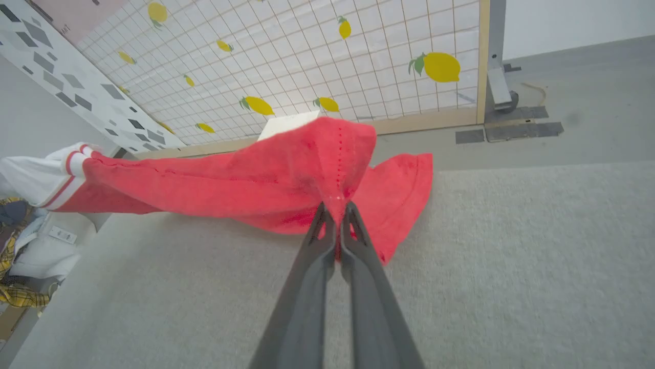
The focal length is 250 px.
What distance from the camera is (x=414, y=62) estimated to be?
63.1cm

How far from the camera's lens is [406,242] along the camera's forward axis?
0.765 feet

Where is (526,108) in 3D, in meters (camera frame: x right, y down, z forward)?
(0.550, -0.207, 0.683)

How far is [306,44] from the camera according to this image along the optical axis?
2.184 ft

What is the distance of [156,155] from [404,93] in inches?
56.48

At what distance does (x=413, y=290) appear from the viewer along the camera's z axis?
203mm

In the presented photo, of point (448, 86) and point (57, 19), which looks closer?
point (448, 86)

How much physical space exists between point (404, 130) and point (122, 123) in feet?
4.449

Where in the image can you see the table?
(511,267)

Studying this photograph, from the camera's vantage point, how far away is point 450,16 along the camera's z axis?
530 millimetres

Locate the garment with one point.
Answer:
[230,179]

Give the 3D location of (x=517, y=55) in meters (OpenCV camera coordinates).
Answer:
(0.555, -0.375, 0.717)

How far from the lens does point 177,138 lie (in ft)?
4.029

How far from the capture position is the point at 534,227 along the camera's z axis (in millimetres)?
201

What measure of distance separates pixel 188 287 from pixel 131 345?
0.290ft

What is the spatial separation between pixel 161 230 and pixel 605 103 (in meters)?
1.040

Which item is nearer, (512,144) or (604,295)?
(604,295)

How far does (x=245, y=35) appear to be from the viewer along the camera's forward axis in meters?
0.686

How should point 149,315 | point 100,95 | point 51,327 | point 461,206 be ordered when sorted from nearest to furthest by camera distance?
point 461,206
point 149,315
point 51,327
point 100,95
